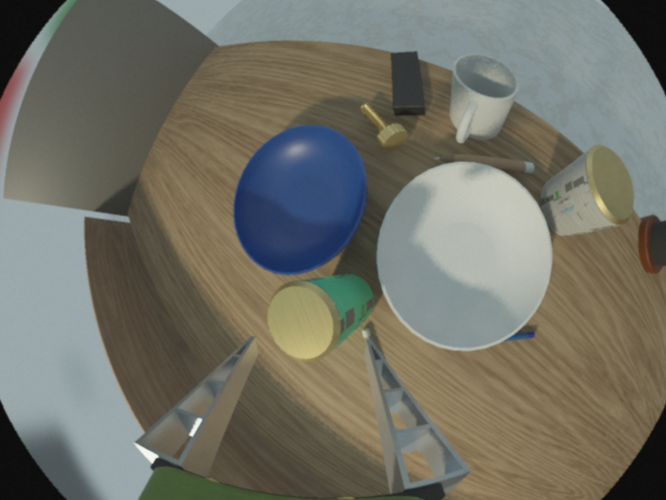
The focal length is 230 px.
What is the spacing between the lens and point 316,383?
289mm

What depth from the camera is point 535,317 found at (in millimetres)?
187

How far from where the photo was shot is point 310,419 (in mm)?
290

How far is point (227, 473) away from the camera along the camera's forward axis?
0.24 m

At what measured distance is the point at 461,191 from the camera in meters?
0.22

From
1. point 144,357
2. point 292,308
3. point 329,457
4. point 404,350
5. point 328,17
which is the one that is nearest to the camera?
point 292,308

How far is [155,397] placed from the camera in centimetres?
28.3

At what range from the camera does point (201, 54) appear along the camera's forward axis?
0.49 metres

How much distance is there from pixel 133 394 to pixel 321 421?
1.192 ft

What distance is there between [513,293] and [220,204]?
46.2 cm

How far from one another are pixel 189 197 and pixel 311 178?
0.31m

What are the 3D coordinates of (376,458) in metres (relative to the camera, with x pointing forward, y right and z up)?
(0.245, 0.067, -0.326)

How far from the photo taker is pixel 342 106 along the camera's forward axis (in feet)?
0.97

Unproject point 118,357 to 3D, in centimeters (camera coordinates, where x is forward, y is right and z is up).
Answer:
(28.5, -44.7, -22.4)

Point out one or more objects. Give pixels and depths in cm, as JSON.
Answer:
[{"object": "can", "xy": [318, 313], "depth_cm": 16.0}, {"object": "bowl", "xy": [464, 256], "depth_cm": 22.5}, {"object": "bolt", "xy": [389, 134], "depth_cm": 23.0}, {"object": "marker", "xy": [491, 161], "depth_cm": 20.6}, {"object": "mug", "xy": [484, 82], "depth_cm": 18.3}, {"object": "block", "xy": [407, 84], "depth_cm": 23.8}]

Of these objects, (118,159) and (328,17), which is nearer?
(118,159)

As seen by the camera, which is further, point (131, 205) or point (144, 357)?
point (131, 205)

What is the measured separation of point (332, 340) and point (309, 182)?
0.720 ft
